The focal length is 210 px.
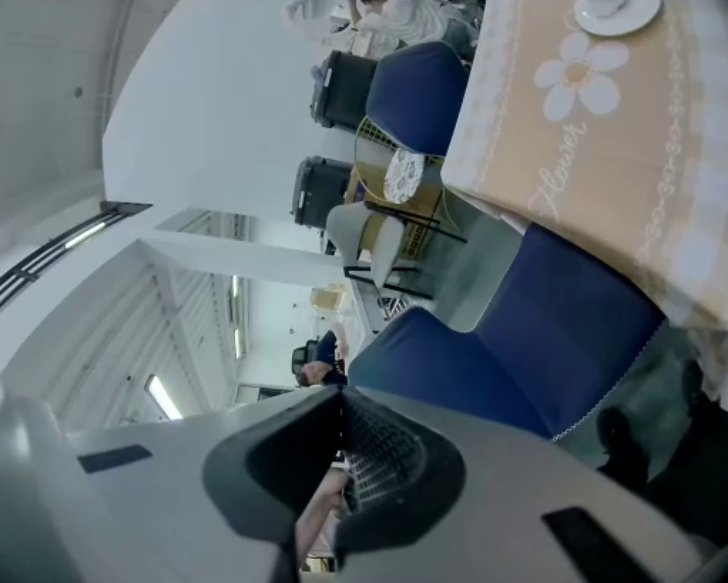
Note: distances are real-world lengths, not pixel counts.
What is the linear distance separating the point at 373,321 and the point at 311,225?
96.5 cm

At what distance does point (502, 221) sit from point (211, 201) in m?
2.687

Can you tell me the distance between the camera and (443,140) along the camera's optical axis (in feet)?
2.232

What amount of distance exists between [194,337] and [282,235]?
2498 millimetres

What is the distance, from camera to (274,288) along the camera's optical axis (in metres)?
4.465

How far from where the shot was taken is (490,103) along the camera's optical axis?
0.329m

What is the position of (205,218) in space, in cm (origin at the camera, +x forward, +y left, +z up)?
(263.4, 235.9, 109.1)

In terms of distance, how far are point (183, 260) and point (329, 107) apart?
165.3 cm

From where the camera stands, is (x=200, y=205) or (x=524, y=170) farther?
(x=200, y=205)

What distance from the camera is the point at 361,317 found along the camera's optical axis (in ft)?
4.542

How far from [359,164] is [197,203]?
6.462 feet

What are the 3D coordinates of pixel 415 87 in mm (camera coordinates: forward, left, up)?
(582, -200, 717)

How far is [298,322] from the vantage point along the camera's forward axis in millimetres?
5089

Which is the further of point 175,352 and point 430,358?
point 175,352

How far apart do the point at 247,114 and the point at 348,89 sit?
115.7cm

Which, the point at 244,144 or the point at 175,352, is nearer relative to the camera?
the point at 244,144

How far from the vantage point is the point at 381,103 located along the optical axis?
63.4cm

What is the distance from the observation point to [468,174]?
40.9 centimetres

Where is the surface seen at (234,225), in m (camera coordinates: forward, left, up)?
(3.767, 2.598, 1.322)

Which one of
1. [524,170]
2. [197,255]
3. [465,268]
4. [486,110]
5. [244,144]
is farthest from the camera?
[244,144]

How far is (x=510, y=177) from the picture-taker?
31.0cm

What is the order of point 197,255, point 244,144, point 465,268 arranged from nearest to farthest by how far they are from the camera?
point 465,268, point 197,255, point 244,144

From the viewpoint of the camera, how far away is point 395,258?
119.0cm
